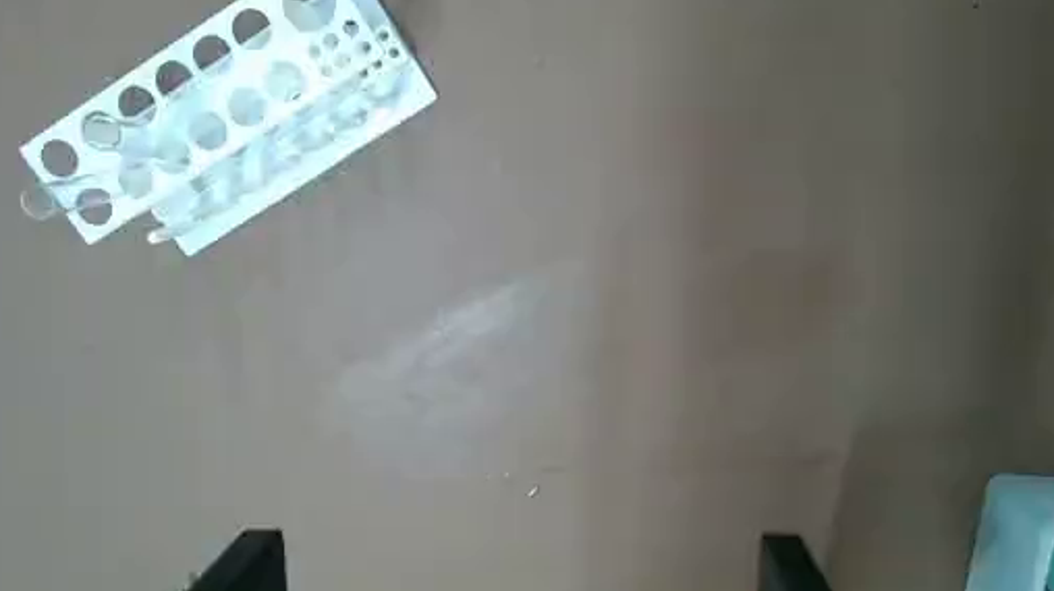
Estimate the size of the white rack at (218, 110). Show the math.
True size ≈ 24.0 cm
Edges: (68, 220), (389, 16)
Size in the image = √((389 − 68)² + (220 − 16)²) = 380 px
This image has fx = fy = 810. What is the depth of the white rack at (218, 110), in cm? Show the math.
Depth = focal length × true size ÷ size in the image = 810 × 24.0 ÷ 380 = 51.2 cm
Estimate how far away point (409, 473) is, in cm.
63.4
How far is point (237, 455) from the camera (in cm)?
63.1
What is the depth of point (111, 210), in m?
0.493
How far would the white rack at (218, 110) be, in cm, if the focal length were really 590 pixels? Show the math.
Depth = focal length × true size ÷ size in the image = 590 × 24.0 ÷ 380 = 37.3 cm
